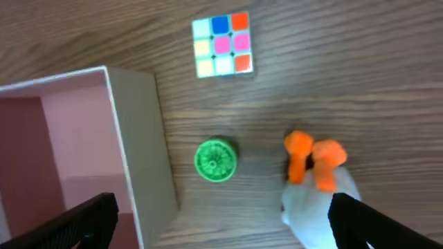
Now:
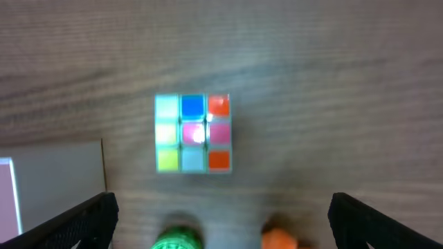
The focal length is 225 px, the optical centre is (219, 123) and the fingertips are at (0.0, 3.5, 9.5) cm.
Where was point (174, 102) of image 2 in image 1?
[206, 23]
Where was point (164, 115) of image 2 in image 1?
[200, 34]
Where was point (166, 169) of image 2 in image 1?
[204, 74]
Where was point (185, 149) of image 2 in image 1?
[217, 57]
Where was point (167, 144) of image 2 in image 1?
[204, 56]
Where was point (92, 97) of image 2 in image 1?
[145, 40]
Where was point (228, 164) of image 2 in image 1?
[249, 65]
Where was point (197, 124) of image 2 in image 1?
[224, 36]
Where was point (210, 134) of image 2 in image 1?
[235, 43]
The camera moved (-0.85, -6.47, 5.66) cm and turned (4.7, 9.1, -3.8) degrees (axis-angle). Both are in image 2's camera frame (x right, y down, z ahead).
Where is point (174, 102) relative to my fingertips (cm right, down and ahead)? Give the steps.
Same point in image 1: (206, 23)
Lens distortion: small
Corrected for the turn = (206, 23) rotated by (-4.7, -9.1, 3.8) degrees = (177, 41)
Parallax in y = 41 - 102 = -61 px
Pixels from centre = 41 - 123 = -82 px
Depth = (focal length · move down - pixels from centre · move ahead) / parallax = (225 · (-6.47) - (-82) · 5.66) / (-61) = (-1455.75 - (-464.12)) / (-61) = -991.63 / (-61) = 16.3 cm
Right of the camera = (x - centre x) · depth / focal length = (174 - 219) · 16.3 / 225 = -3.3 cm
Down from the camera = (y - centre y) · depth / focal length = (102 - 123) · 16.3 / 225 = -1.5 cm
From the fingertips = (right, down, depth) - fingertips = (-3.3, -1.5, 16.3) - (0.0, 3.5, 9.5) = (-3.3, -5.0, 6.8) cm
Between the fingers? no
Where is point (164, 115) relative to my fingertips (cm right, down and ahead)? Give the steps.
Same point in image 1: (200, 34)
Lens distortion: small
Corrected for the turn = (200, 34) rotated by (-4.7, -9.1, 3.8) degrees = (170, 51)
Parallax in y = 51 - 115 = -64 px
Pixels from centre = 51 - 123 = -72 px
Depth = (focal length · move down - pixels from centre · move ahead) / parallax = (225 · (-6.47) - (-72) · 5.66) / (-64) = (-1455.75 - (-407.52)) / (-64) = -1048.23 / (-64) = 16.4 cm
Right of the camera = (x - centre x) · depth / focal length = (164 - 219) · 16.4 / 225 = -4.0 cm
Down from the camera = (y - centre y) · depth / focal length = (115 - 123) · 16.4 / 225 = -0.6 cm
From the fingertips = (right, down, depth) - fingertips = (-4.0, -0.6, 16.4) - (0.0, 3.5, 9.5) = (-4.0, -4.1, 6.9) cm
Between the fingers? no
